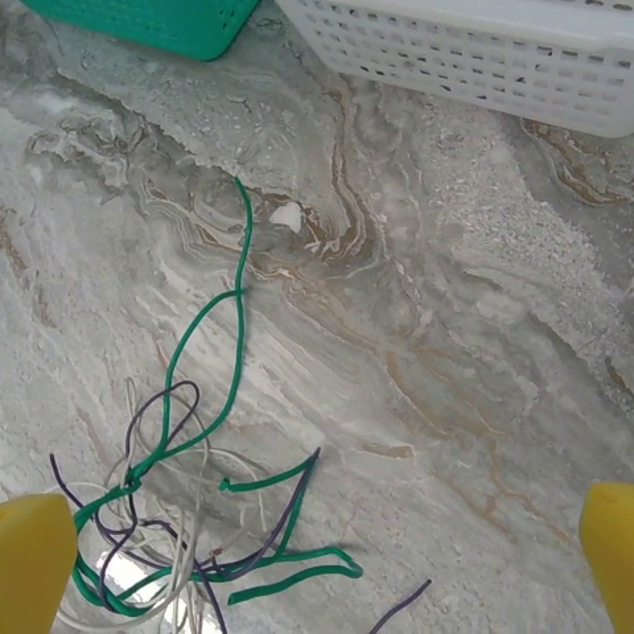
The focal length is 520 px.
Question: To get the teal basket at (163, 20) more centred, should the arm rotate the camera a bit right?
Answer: no

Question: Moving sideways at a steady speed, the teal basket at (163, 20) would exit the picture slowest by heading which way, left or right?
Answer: right

